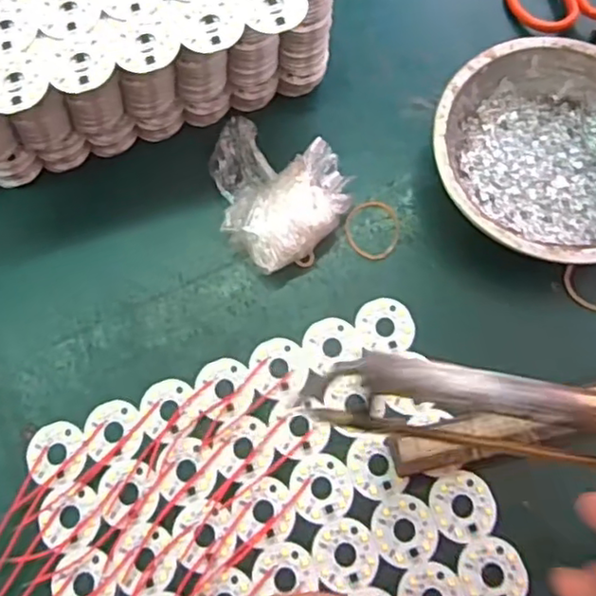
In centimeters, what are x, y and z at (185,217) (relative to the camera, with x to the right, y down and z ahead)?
(-6.8, -5.2, 36.5)

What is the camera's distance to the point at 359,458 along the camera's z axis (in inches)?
13.13

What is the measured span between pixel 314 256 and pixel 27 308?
165 millimetres

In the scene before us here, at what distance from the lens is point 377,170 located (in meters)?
0.363

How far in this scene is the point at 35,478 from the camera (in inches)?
13.16

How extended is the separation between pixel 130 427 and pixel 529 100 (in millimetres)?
293

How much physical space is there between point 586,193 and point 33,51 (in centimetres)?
30.2

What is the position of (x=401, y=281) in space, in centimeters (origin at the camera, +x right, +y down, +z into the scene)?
(5.7, -1.4, 35.2)

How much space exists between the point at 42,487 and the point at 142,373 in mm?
73

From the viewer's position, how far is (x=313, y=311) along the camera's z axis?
0.351 m

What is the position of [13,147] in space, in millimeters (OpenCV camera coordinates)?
(-158, -86, 328)

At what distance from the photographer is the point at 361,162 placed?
0.362 m

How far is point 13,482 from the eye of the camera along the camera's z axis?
33.6cm

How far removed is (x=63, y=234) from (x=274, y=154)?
0.135 m

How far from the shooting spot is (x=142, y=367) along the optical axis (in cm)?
34.6

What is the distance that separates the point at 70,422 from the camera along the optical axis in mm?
342

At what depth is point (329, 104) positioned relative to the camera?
37.2 centimetres

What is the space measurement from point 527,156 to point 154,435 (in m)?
0.258
